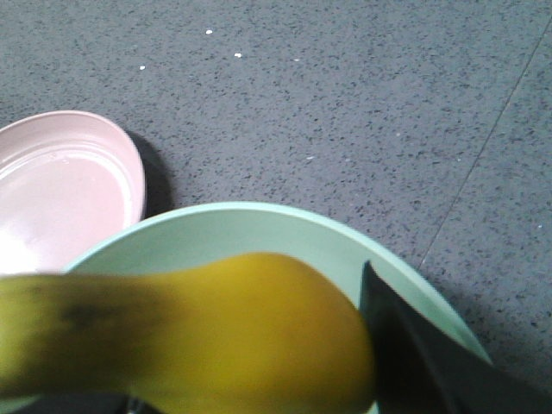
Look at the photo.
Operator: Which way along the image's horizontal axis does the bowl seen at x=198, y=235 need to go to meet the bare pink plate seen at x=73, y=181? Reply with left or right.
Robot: left
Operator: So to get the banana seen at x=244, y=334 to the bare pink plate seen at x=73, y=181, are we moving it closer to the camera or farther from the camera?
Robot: farther
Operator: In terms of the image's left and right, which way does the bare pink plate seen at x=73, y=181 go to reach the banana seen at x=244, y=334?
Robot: right
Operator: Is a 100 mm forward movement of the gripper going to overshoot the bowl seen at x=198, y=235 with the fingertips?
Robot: yes
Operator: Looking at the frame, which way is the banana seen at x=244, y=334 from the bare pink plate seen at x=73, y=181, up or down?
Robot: down
